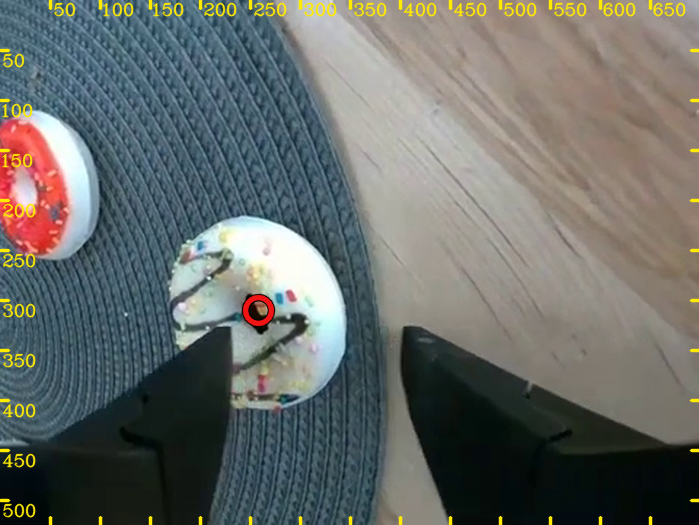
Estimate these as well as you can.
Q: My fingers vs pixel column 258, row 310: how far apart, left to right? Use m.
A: Left by 0.015 m
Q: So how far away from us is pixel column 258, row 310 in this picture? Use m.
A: 0.107 m
